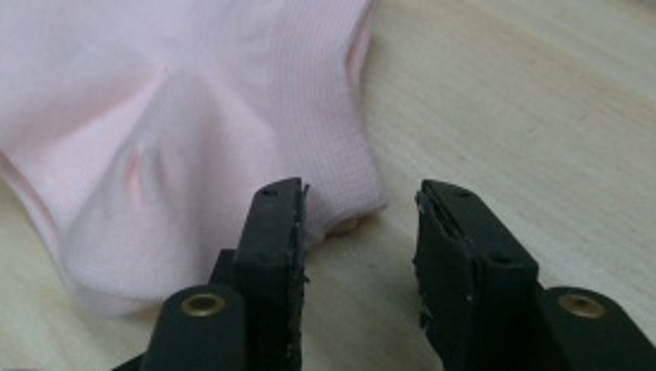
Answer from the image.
From the viewpoint of this photo, point x=58, y=27 is 0.121 m away.
The distance between the lens and the sock at pixel x=132, y=73 is 0.115 m.
Point x=223, y=132 is at a depth of 0.109 m.
In the real scene, point x=580, y=116 and the sock at pixel x=132, y=73 are separated by 0.106 m, point to point.
Measured from the camera, the farther of point x=463, y=336 and point x=535, y=27 is point x=535, y=27.
Along the camera's viewing axis, point x=391, y=355 is 0.108 m out.
Point x=580, y=116 is at a depth of 0.128 m.
